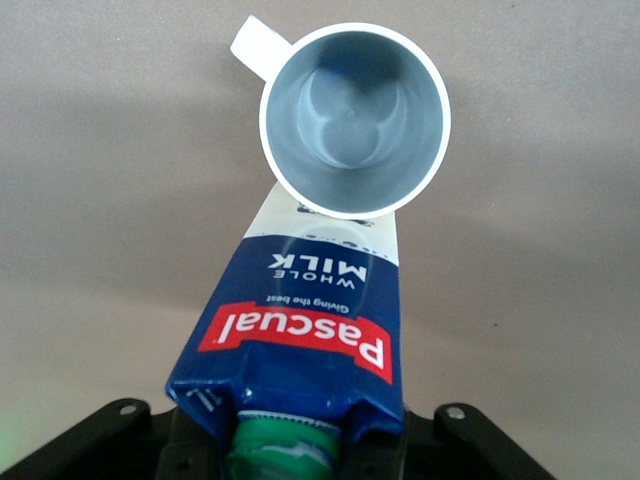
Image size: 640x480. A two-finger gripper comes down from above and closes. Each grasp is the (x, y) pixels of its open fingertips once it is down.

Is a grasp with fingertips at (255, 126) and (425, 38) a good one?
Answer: Yes

